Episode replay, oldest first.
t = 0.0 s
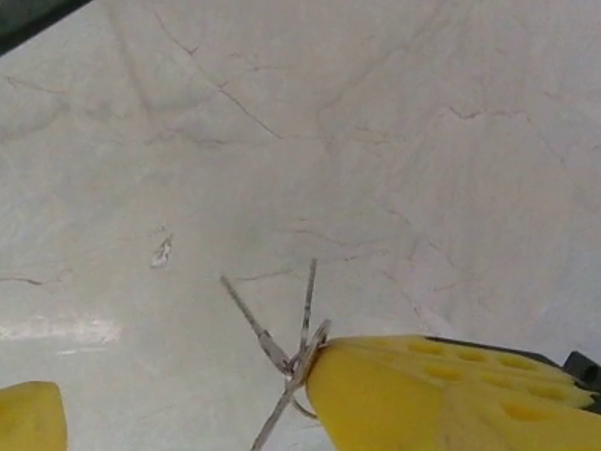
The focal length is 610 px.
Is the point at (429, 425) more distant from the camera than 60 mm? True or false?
true

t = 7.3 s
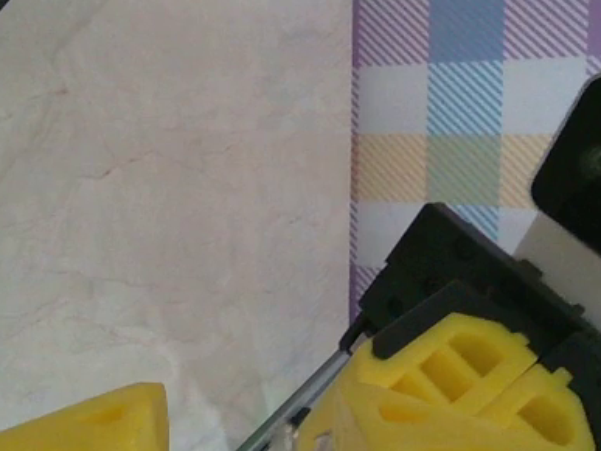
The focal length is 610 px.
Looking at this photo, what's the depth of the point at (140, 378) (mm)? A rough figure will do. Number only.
379

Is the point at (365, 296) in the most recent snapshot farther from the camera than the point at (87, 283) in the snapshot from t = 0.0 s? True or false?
true

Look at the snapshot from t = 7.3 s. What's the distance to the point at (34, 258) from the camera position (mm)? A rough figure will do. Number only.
289

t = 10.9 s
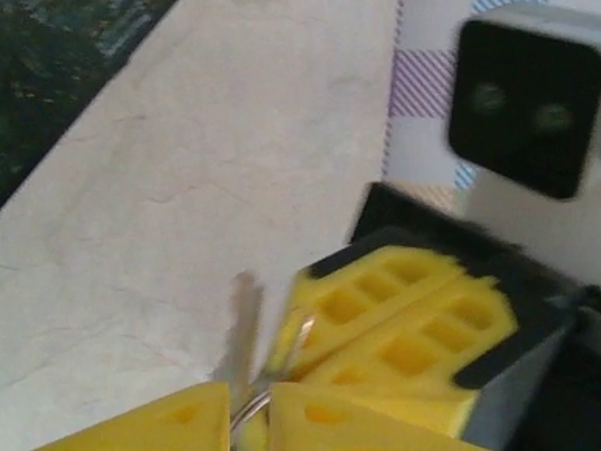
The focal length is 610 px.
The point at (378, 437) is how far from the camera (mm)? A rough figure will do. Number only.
74

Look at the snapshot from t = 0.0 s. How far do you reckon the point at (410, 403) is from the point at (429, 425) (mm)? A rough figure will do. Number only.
6

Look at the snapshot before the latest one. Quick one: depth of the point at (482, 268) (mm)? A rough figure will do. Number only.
174

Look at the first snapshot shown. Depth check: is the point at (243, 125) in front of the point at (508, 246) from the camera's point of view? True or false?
true

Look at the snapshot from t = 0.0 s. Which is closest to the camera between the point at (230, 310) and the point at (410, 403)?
point at (410, 403)

